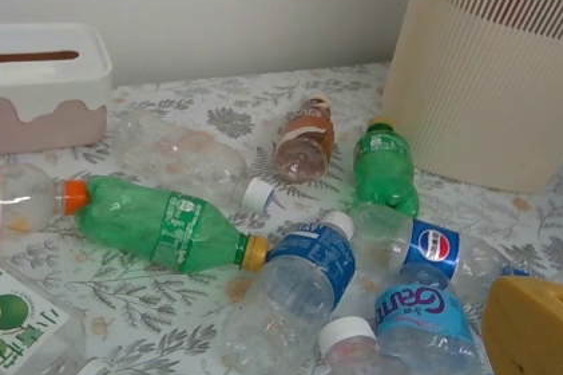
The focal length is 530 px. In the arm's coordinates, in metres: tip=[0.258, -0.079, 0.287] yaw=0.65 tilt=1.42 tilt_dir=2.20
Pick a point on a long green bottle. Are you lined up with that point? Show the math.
Long green bottle: at (178, 231)
Where the gripper would land, going straight down: below the picture
Offset right in the picture ≈ -0.005 m
Offset up in the picture ≈ 0.238 m
Picture right, in the arm's axes = (cos(yaw), sin(yaw)) = (cos(0.65), sin(0.65)) = (0.796, 0.605)
Picture up, in the arm's axes = (-sin(yaw), cos(yaw)) = (-0.605, 0.796)
Move = offset right × picture right + offset up × picture up = -0.005 × (0.796, 0.605) + 0.238 × (-0.605, 0.796) = (-0.148, 0.186) m
Goal = tip + move = (0.258, -0.079) + (-0.148, 0.186) = (0.110, 0.107) m
Distance to move = √((-0.148)² + 0.186²) = 0.238 m
Lined up (within 0.02 m)? 0.238 ≥ 0.02, so no
